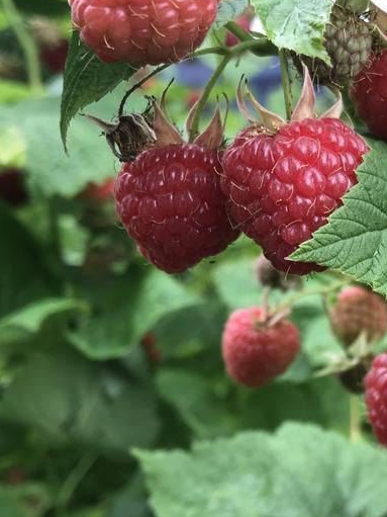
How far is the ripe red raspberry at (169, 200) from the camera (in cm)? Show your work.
Edges: (161, 110), (161, 270)
True size: about 2.2 cm
Apparent size = 270 - 110 = 160 px
Focal length: about 820 px
Depth = focal length * true size / apparent size = 820 * 2.2 / 160 = 11.3 cm
